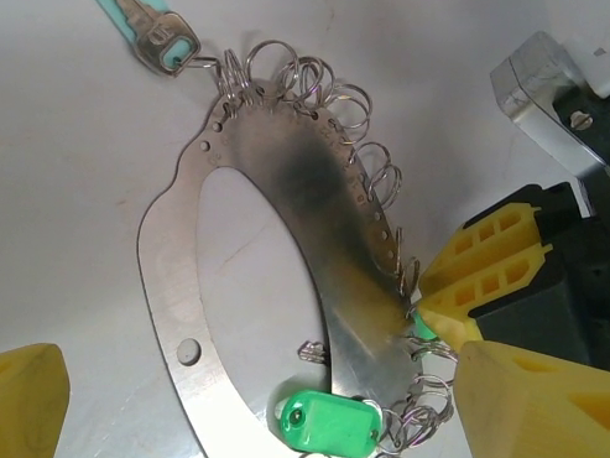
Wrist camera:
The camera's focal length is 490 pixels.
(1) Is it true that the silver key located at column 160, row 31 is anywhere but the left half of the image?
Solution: no
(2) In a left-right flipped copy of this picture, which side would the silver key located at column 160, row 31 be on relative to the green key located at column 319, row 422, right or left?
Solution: right
